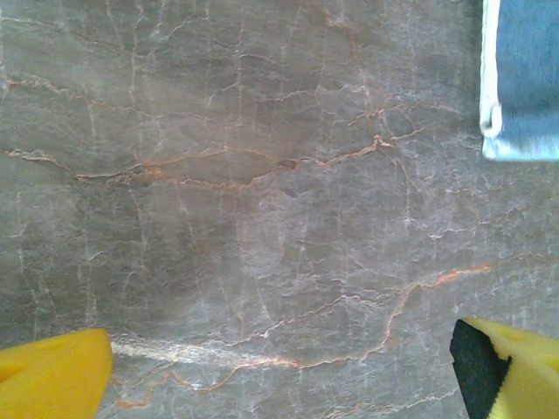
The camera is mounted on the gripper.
| lens-to-spot at pixel x=56, y=170 distance | 13.1 centimeters. |
| the spot at pixel x=389, y=173 depth | 20.0 centimeters. |
| camera depth of the spot at pixel x=369, y=217 | 19.6 centimeters. |
| Distance (the spot at pixel x=55, y=131, the spot at pixel x=558, y=231) | 35.3 centimeters. |
